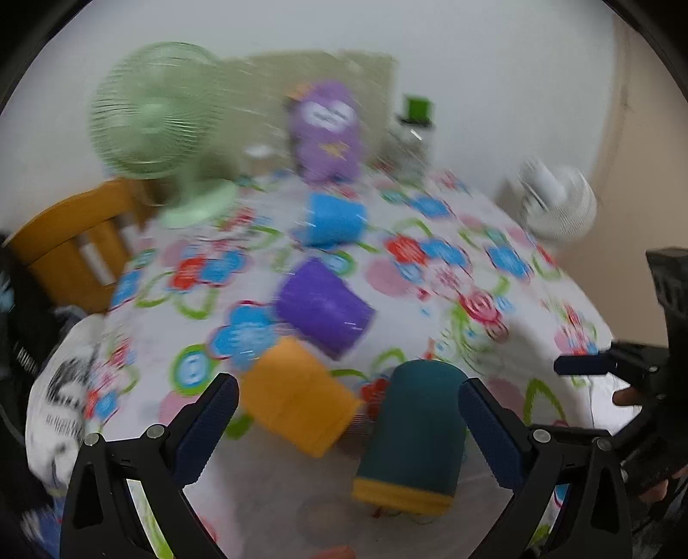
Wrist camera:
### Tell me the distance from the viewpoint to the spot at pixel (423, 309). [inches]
11.0 in

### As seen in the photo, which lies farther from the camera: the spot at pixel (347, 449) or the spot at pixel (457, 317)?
the spot at pixel (457, 317)

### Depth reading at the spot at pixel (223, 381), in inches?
3.9 in

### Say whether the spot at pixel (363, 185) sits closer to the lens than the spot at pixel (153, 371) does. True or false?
false

